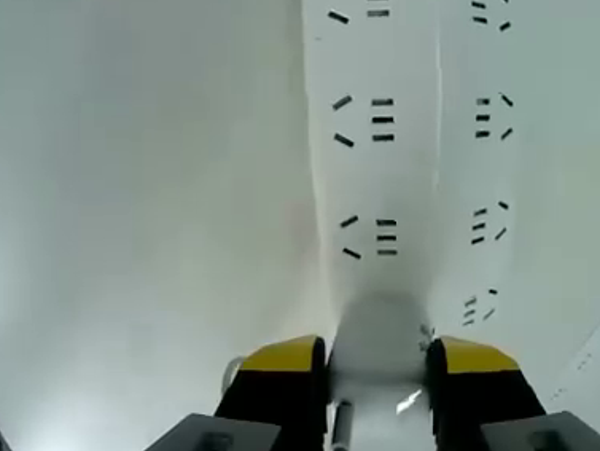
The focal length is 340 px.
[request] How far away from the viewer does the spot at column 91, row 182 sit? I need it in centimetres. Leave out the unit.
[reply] 16
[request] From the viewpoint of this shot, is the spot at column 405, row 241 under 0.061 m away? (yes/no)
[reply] No
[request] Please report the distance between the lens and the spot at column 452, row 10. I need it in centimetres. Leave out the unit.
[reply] 9
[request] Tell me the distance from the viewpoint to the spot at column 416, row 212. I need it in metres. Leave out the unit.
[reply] 0.13
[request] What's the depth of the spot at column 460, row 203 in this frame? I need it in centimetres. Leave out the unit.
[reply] 12
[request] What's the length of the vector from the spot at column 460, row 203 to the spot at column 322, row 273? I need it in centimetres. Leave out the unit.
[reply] 8
